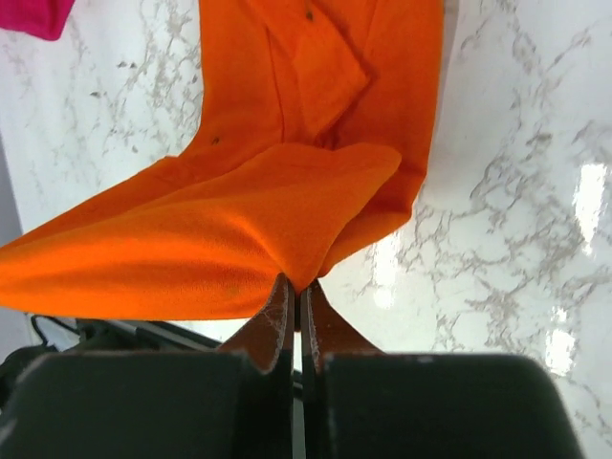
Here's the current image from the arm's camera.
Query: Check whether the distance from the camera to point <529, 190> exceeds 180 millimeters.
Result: yes
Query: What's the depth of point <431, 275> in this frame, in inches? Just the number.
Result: 11.0
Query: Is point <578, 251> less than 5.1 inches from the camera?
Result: no
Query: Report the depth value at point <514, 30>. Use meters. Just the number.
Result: 0.218
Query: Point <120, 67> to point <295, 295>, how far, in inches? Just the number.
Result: 15.9
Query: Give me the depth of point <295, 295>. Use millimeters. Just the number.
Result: 121
